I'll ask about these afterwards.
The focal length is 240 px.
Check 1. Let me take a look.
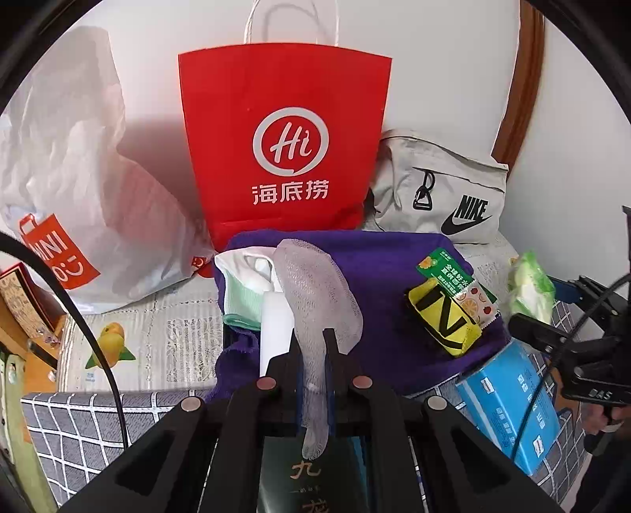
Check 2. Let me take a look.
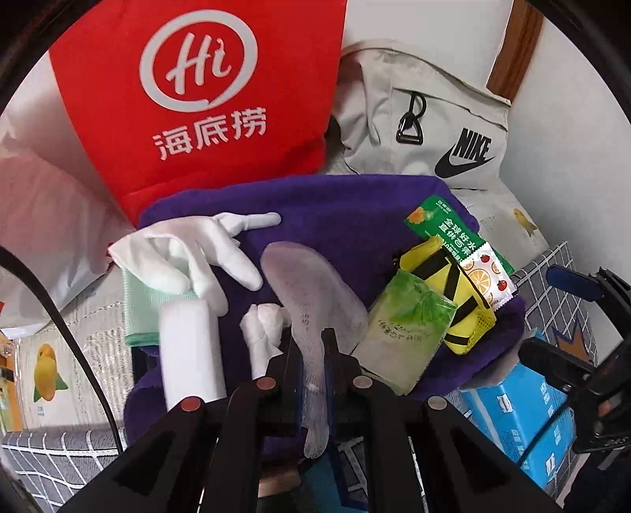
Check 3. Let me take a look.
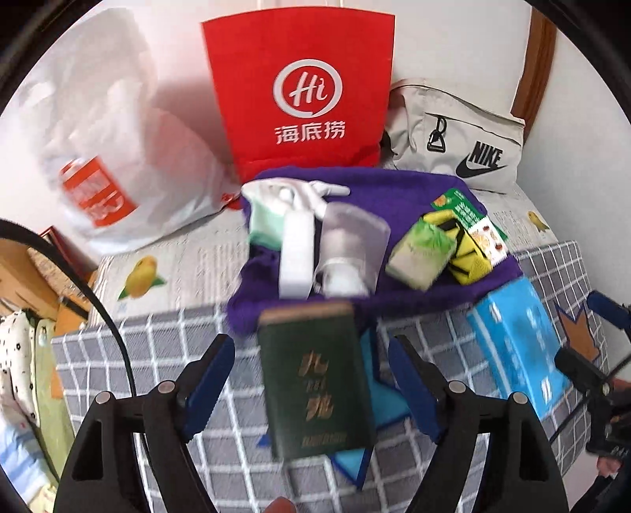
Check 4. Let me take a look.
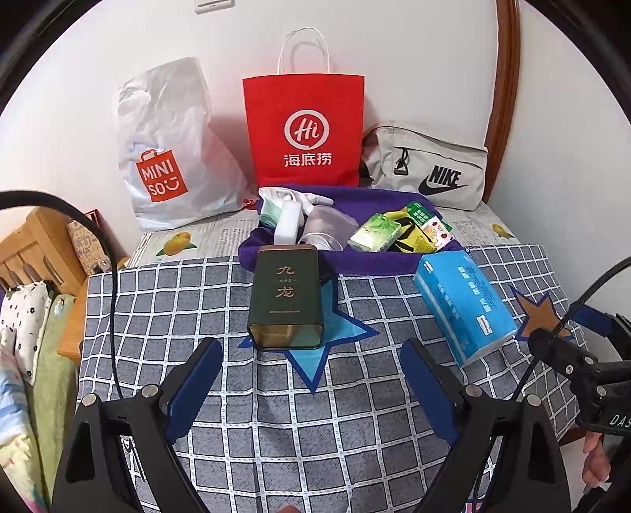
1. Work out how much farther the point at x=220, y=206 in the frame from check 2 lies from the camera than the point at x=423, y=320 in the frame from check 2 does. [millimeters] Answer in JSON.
{"result_mm": 49}
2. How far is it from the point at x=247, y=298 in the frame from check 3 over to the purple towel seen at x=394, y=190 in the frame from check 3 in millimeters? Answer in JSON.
{"result_mm": 277}
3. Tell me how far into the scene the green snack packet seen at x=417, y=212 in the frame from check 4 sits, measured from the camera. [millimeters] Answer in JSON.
{"result_mm": 445}
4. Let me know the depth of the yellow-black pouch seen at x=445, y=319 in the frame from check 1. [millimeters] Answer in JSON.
{"result_mm": 259}
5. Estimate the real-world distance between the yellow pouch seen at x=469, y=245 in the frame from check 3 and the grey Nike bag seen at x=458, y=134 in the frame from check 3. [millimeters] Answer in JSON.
{"result_mm": 195}
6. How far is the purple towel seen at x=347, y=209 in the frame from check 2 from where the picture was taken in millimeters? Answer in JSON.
{"result_mm": 244}
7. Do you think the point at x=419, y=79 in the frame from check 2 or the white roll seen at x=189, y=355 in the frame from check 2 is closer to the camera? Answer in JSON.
{"result": "white roll seen at x=189, y=355 in the frame from check 2"}
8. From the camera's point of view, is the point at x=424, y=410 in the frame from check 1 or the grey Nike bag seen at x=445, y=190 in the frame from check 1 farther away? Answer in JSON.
{"result": "grey Nike bag seen at x=445, y=190 in the frame from check 1"}
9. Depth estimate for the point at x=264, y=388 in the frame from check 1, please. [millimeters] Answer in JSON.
{"result_mm": 77}
